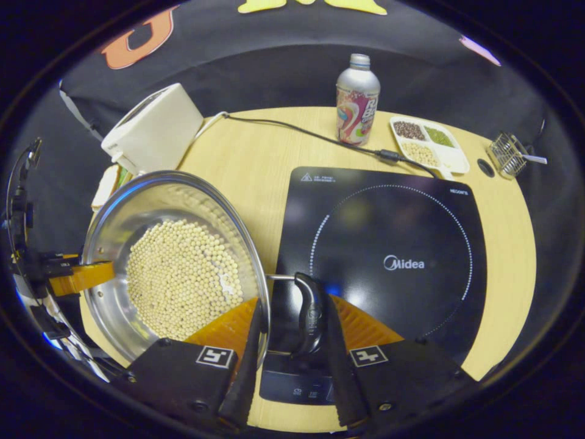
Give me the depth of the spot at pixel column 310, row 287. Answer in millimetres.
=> 143
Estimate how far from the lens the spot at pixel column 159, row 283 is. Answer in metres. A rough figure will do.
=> 0.21
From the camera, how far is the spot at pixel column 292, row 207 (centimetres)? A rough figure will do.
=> 23
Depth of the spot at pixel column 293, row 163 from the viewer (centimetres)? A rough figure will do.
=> 33
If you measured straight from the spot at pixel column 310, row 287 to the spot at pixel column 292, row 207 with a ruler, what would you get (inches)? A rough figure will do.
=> 5
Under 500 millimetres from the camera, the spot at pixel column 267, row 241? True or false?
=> True
